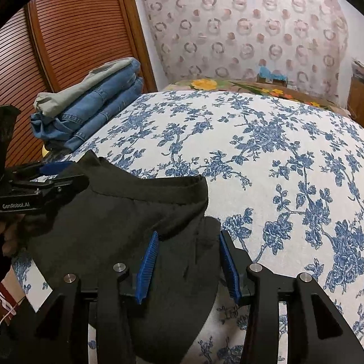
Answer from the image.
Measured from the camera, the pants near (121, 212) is 0.156 m away.
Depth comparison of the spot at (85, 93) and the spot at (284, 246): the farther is the spot at (85, 93).
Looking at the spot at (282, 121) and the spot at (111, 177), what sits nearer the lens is the spot at (111, 177).
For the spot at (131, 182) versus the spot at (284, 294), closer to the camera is the spot at (284, 294).
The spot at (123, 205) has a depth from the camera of 0.160 m.
